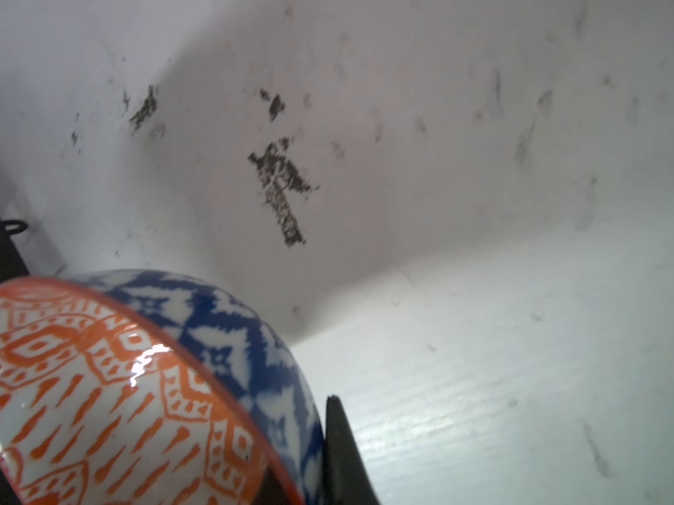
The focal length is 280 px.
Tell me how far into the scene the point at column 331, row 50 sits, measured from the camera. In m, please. The point at column 331, row 50 sits about 0.116 m away.
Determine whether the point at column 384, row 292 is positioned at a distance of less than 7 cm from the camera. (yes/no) No.
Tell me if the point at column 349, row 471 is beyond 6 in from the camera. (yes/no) No.
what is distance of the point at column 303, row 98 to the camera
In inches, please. It's 4.8 in away.
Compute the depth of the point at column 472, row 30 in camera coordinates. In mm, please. Estimated at 102 mm.
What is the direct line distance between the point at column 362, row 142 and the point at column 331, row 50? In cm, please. 3.7 cm
